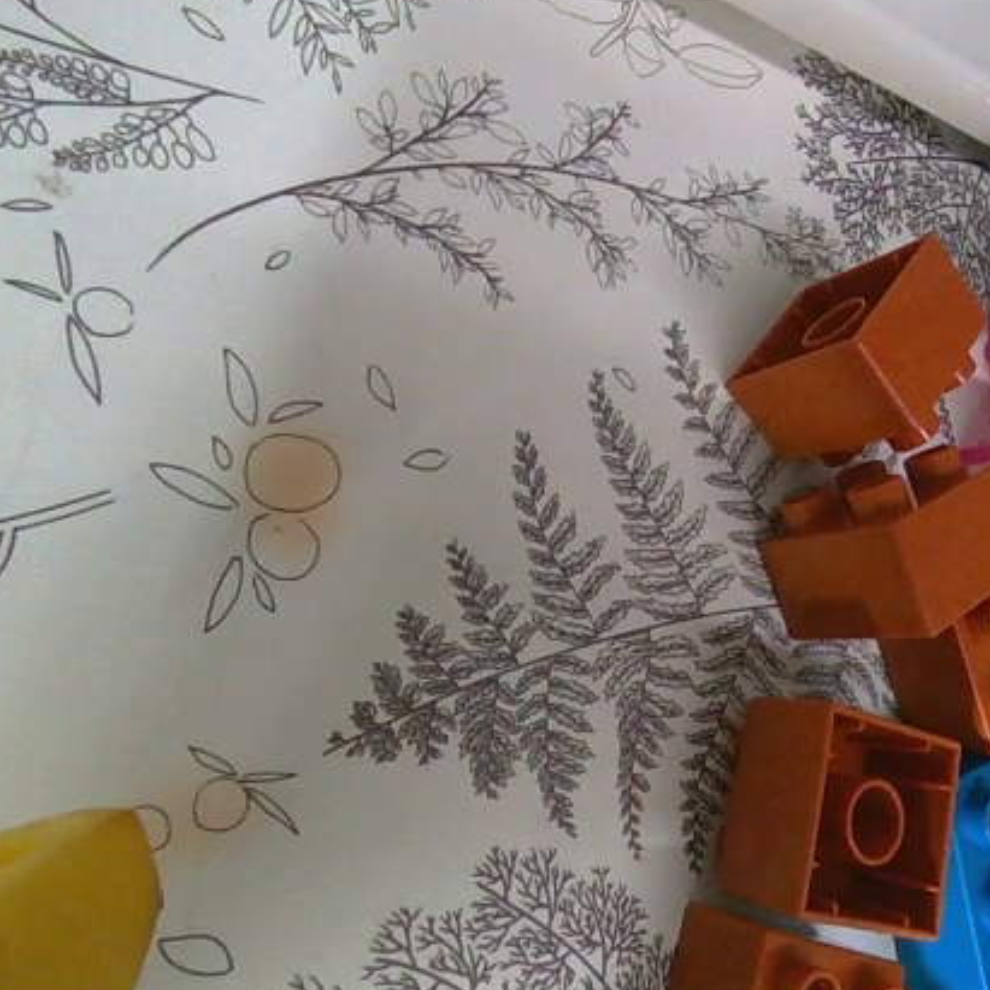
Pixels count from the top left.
Query: Is the orange lego near column 837, row 834 more than 0.09 metres wide, edge to edge?
Result: no
Query: How far is the orange lego near column 837, row 834 from me, looking through this camera? (in m) Answer in a sentence.
Result: It's about 0.144 metres away.
